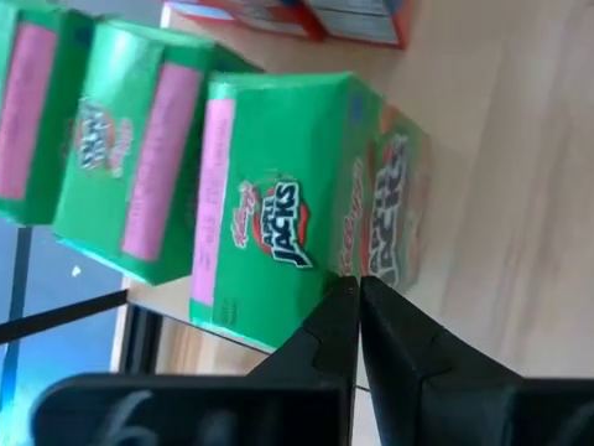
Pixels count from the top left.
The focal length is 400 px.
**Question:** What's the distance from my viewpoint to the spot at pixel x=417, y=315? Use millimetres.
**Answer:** 78

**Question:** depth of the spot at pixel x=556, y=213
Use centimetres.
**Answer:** 21.8

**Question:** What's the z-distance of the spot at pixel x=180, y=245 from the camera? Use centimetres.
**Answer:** 11.9

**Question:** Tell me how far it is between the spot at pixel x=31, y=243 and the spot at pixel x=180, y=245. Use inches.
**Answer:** 68.4

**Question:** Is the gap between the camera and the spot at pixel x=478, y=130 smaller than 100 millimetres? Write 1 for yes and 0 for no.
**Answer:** 0

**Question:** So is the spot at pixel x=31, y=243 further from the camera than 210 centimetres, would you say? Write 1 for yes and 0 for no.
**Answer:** 0

